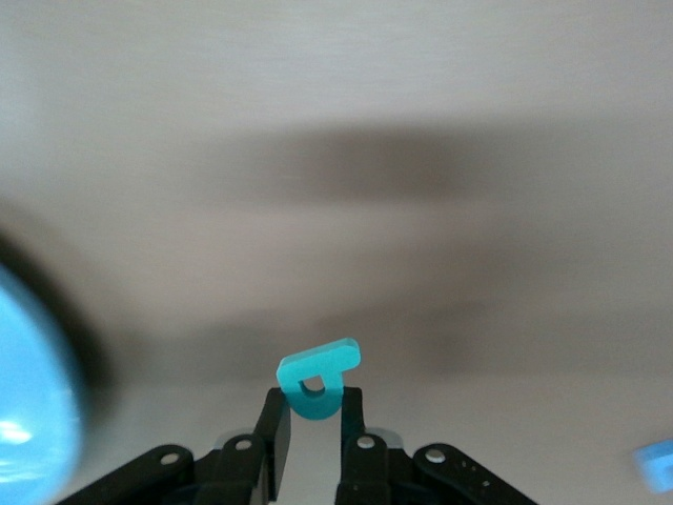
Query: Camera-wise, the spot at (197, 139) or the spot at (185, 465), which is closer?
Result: The spot at (185, 465).
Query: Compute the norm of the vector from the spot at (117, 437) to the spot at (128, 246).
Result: Around 5.0 inches.
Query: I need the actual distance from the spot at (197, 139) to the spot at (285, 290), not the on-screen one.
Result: Around 3.1 inches.
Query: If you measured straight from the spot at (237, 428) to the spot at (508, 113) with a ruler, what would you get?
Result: Around 8.3 inches.
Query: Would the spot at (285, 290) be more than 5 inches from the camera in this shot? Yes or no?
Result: Yes.
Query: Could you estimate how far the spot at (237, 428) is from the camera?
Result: Around 9.1 inches.
